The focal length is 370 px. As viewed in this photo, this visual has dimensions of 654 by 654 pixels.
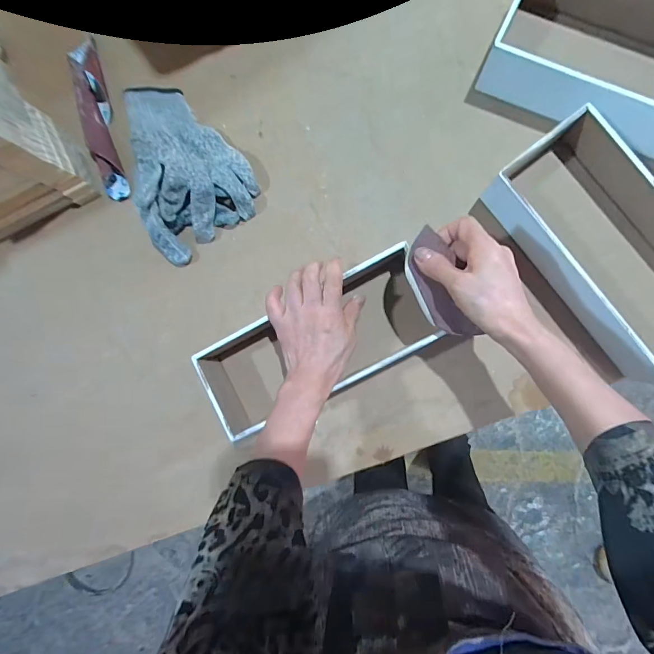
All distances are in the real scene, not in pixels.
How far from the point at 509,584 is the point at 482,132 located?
0.511 meters

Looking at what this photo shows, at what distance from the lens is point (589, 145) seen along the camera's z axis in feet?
1.281

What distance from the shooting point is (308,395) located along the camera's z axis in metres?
0.350

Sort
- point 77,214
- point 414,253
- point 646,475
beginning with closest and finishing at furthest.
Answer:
point 646,475 → point 414,253 → point 77,214

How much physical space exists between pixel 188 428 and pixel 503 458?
1.012 metres

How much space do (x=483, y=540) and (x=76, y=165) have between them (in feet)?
2.449

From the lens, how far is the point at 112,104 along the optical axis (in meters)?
0.479

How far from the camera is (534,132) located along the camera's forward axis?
1.334 feet

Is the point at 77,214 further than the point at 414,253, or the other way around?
the point at 77,214

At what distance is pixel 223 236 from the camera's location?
0.468m

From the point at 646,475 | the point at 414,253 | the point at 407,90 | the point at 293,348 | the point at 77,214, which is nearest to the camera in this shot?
the point at 646,475

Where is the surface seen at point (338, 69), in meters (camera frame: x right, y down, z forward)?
(0.014, -0.309, 0.445)

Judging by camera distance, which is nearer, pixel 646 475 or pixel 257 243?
pixel 646 475

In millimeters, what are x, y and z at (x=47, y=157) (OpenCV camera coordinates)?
(-313, -190, 416)

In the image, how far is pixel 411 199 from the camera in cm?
44.3

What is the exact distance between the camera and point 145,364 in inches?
18.74

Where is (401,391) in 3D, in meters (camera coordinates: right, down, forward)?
(0.087, 0.076, 0.434)

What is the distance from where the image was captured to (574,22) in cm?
39.8

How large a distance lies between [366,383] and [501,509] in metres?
0.961

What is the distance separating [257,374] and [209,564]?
0.230 m

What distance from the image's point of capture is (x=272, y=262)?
45.9 centimetres

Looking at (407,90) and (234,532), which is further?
(407,90)

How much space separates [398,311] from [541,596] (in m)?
0.374
